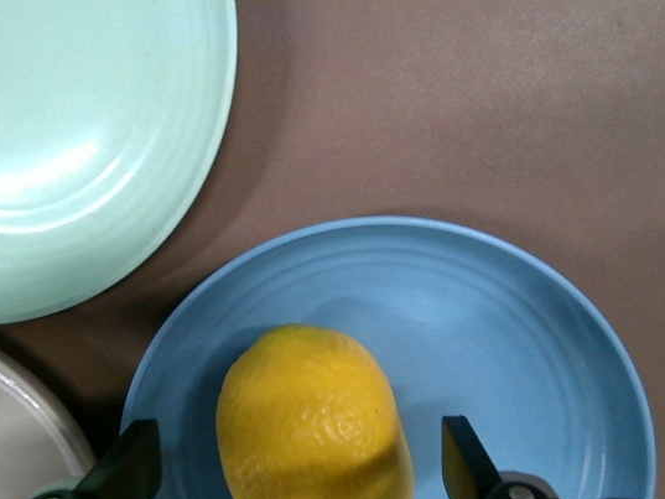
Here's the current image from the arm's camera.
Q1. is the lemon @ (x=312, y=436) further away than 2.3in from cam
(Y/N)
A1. Y

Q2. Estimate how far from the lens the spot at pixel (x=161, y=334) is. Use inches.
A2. The spot at pixel (x=161, y=334) is at a depth of 6.5in.

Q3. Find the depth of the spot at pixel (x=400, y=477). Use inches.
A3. The camera depth at the spot at pixel (x=400, y=477) is 5.7in.

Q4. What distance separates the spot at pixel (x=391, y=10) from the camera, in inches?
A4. The spot at pixel (x=391, y=10) appears at a camera distance of 6.7in.

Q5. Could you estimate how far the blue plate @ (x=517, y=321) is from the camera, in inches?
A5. The camera depth at the blue plate @ (x=517, y=321) is 6.9in.

